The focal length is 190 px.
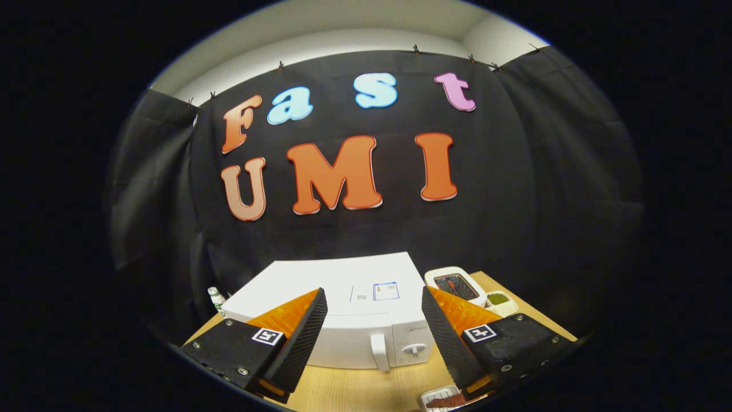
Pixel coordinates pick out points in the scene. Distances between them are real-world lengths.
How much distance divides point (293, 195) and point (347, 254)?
13.25 inches

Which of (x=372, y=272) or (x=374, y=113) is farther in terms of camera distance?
(x=374, y=113)

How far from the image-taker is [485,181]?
25.33 inches

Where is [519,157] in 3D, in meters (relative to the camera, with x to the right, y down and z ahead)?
(0.678, -0.293, 0.619)

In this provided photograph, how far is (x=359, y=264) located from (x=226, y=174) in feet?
2.632

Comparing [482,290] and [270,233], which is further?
[270,233]

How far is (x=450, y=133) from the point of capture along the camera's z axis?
622 millimetres

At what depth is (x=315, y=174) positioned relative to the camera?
66.2 centimetres

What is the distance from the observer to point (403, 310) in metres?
0.234

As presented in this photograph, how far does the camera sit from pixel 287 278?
1.164 ft

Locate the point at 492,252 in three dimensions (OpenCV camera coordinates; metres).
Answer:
(0.530, 0.197, 0.684)

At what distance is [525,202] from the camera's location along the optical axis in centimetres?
64.7

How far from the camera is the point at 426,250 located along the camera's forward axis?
2.275 feet

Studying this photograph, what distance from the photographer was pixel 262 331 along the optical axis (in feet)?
0.216

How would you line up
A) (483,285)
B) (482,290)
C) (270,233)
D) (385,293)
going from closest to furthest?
1. (385,293)
2. (482,290)
3. (483,285)
4. (270,233)

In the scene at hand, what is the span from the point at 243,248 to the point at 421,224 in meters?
0.812

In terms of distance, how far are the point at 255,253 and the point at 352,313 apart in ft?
2.341

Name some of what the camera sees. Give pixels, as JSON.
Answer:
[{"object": "table", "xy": [354, 388]}]
